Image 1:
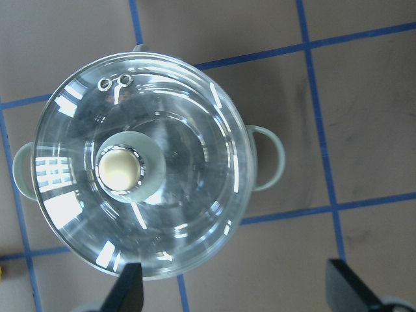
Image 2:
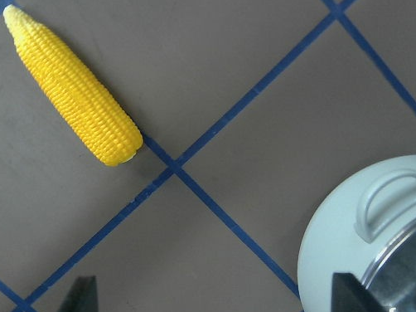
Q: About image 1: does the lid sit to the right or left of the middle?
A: left
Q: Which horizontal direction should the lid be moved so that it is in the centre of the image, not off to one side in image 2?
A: left
